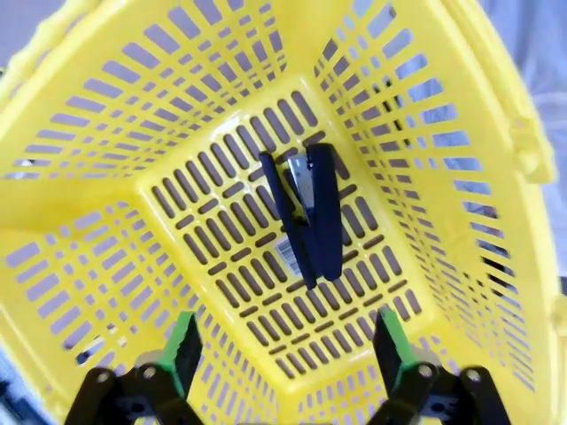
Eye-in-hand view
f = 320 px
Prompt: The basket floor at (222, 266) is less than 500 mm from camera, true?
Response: yes

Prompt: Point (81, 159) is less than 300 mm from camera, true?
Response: yes

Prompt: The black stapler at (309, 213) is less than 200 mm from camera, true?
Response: no

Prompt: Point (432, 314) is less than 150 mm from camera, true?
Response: no

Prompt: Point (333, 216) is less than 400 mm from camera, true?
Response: yes

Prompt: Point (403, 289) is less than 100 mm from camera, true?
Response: no

